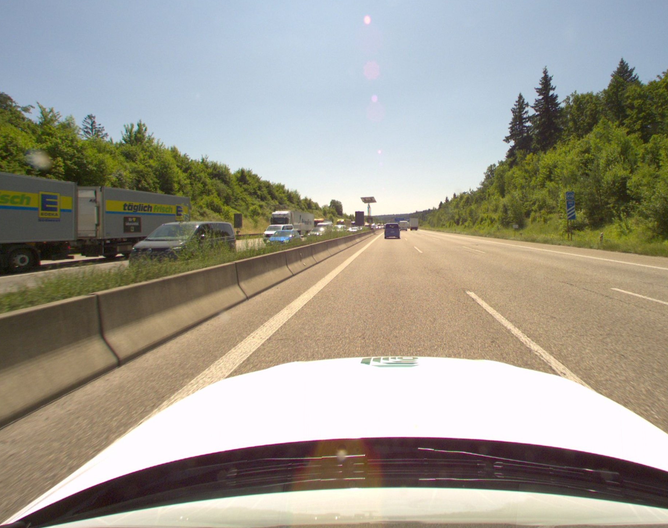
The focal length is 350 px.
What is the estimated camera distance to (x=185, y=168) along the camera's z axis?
65.1 m

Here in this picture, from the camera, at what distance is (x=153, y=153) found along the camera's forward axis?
184 ft

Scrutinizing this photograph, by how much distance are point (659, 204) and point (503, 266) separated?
1660cm

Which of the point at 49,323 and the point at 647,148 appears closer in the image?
the point at 49,323

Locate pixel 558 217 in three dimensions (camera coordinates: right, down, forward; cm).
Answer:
(2502, -499, 3557)

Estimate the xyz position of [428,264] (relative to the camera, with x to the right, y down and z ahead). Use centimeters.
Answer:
(370, 0, 1329)

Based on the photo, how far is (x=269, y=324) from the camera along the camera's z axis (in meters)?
5.75

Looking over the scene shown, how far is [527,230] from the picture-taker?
39111 mm

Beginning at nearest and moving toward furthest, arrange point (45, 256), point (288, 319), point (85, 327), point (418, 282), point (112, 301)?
point (85, 327) < point (112, 301) < point (288, 319) < point (418, 282) < point (45, 256)

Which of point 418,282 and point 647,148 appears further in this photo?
point 647,148

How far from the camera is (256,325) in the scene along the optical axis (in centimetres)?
582

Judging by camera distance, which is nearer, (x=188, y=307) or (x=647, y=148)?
(x=188, y=307)

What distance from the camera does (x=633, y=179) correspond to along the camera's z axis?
22.5 m

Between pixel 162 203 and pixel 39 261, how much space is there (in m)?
8.08

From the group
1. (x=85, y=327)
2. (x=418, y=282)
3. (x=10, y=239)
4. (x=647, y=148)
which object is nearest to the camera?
(x=85, y=327)

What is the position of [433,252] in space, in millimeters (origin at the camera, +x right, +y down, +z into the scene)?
(5680, -640, 19111)

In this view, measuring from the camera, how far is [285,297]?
25.7 feet

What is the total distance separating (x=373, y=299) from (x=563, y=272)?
666 cm

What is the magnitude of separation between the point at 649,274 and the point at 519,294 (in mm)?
5434

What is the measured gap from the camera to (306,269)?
12617 mm

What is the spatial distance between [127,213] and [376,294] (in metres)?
17.9

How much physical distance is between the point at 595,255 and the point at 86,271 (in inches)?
715

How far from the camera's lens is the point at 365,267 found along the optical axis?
1292cm
